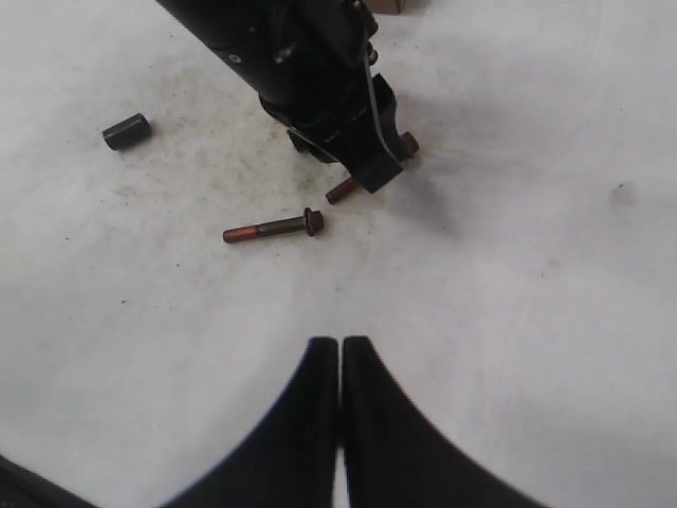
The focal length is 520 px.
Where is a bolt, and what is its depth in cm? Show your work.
Pixel: (311, 222)
Edge pixels: (234, 229), (323, 221)
Size in pixels = sqrt((323 - 234)**2 + (229 - 221)**2) = 89 px
Actual size ~ 6.6 cm
Depth = focal length * actual size / size in pixels = 520 * 6.6 / 89 = 38.6 cm
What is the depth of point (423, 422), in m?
0.082
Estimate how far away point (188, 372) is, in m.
0.349
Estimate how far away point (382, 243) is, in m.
0.351
